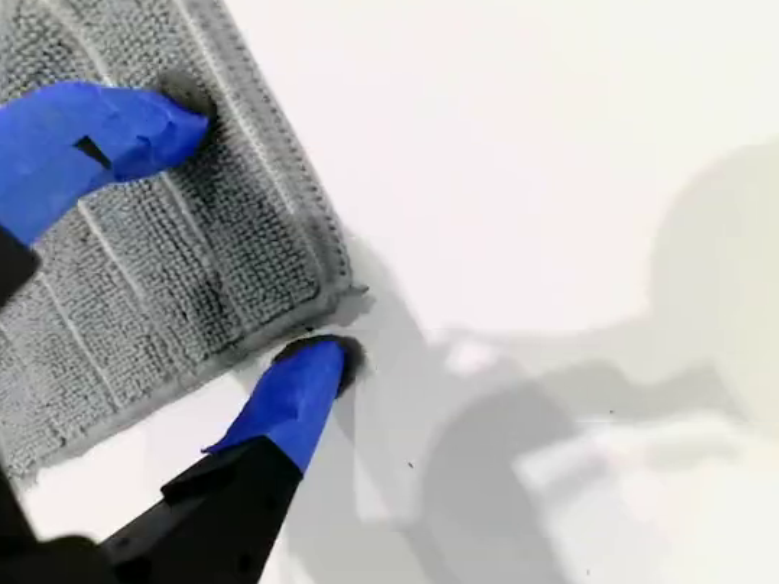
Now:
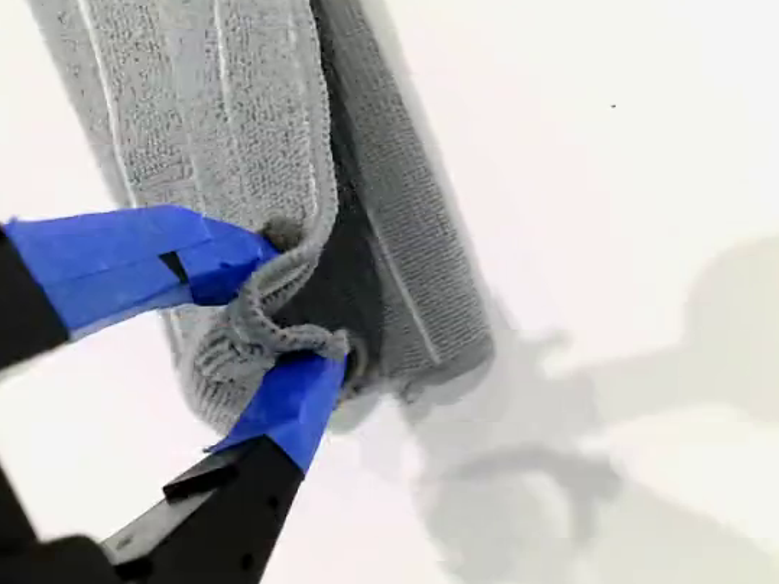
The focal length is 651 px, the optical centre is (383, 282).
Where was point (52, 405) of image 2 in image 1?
out of view
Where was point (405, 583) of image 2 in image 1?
out of view
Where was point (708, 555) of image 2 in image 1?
out of view
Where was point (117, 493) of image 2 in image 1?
out of view
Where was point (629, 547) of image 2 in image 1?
out of view
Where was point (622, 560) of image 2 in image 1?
out of view
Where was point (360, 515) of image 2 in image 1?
out of view
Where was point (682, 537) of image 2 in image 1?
out of view
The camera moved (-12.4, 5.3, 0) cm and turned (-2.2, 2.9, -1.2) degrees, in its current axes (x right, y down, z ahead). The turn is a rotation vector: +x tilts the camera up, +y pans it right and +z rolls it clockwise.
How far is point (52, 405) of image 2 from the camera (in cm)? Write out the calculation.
Same point in image 1: out of view, so can't triangulate
Estimated depth ≈ 25.8 cm
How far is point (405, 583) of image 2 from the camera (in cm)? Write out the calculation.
Same point in image 1: out of view, so can't triangulate
Estimated depth ≈ 22.0 cm
